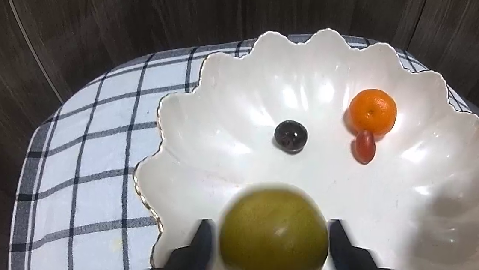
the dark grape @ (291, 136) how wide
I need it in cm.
About 2.9 cm.

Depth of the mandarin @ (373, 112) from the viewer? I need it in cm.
About 22.1 cm.

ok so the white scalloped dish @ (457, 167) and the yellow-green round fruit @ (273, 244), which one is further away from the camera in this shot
The white scalloped dish.

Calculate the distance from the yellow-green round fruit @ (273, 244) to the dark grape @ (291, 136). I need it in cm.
About 14.5 cm.

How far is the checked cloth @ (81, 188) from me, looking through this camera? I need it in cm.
About 20.9 cm.

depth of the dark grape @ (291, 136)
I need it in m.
About 0.222 m.

